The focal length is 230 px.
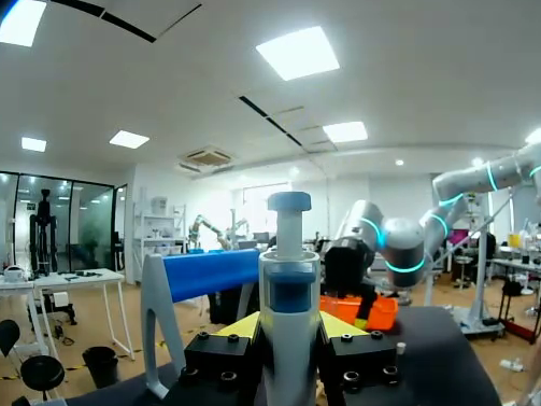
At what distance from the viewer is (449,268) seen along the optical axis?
142.04 inches

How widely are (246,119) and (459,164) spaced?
4396mm

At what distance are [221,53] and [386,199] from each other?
15.467 feet

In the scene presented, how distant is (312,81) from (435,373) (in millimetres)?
2556

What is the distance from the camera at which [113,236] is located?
4794 millimetres

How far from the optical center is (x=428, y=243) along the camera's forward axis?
525 millimetres

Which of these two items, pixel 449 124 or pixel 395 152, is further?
pixel 395 152

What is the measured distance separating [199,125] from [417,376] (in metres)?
3.512

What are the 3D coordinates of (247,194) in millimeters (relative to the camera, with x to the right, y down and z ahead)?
(-646, -250, 6546)

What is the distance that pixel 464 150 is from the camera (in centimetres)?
295.1

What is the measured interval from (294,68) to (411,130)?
224.2 centimetres

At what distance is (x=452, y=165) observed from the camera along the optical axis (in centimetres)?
375.6

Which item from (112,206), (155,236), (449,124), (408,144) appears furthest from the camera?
(112,206)

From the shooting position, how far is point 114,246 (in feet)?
15.693

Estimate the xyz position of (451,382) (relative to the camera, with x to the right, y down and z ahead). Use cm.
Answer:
(35.2, 34.4, 23.1)

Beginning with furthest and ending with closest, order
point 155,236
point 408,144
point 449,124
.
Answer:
point 155,236
point 408,144
point 449,124

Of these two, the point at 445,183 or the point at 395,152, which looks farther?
the point at 395,152

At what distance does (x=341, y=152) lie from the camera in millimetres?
4026

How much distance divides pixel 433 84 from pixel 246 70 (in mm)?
2025

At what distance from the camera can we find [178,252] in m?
4.750

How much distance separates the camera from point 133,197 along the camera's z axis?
168.33 inches

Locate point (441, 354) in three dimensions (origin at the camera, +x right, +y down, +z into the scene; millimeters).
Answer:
(415, 360, 345)

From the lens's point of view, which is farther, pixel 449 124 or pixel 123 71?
pixel 449 124
